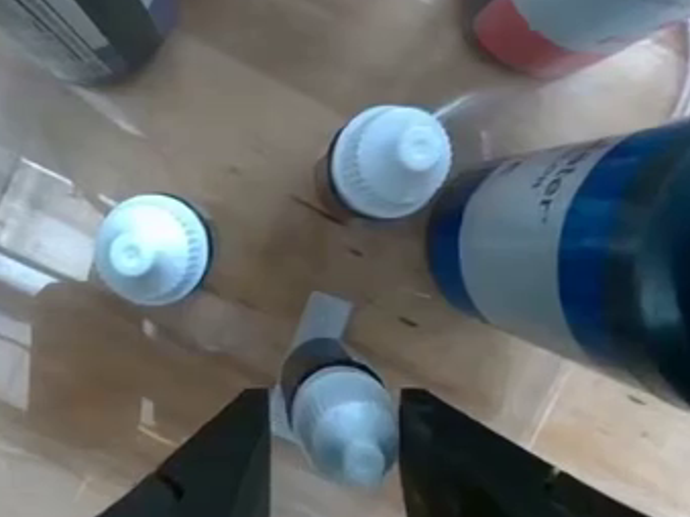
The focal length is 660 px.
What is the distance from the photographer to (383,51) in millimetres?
145

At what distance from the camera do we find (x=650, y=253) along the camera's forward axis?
71mm

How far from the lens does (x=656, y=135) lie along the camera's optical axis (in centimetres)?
7.9

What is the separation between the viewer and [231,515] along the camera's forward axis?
2.50 inches

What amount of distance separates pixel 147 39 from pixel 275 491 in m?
0.10

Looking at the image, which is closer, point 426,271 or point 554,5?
point 554,5

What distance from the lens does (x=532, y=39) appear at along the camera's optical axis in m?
0.13

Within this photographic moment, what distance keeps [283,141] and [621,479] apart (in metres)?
0.11

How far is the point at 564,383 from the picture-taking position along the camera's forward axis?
0.508ft

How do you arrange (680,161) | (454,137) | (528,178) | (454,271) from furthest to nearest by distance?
(454,137), (454,271), (528,178), (680,161)

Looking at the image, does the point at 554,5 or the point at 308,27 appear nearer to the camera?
the point at 554,5

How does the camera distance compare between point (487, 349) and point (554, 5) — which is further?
point (487, 349)

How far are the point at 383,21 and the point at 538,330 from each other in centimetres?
7.9

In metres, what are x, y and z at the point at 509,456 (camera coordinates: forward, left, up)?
(0.079, -0.019, -0.024)

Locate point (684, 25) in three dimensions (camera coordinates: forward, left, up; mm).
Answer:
(154, -73, 50)

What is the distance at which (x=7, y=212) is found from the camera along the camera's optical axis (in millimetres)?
134

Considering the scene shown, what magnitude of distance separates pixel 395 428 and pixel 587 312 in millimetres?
37

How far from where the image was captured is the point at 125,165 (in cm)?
13.8

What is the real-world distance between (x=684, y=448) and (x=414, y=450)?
98mm

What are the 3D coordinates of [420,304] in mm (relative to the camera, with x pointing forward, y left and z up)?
(149, -16, -10)

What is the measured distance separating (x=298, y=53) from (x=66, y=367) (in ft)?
0.28

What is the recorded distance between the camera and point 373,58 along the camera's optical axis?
14.4 centimetres

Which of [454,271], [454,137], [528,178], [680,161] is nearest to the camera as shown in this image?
[680,161]
